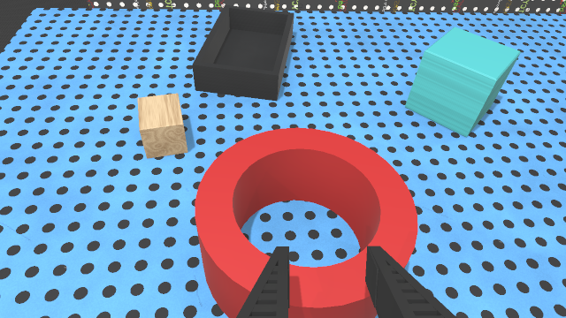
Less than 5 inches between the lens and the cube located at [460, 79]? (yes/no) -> No
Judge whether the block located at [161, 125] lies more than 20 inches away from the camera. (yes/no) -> No
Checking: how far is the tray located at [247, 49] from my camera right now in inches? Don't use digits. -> Fifteen inches
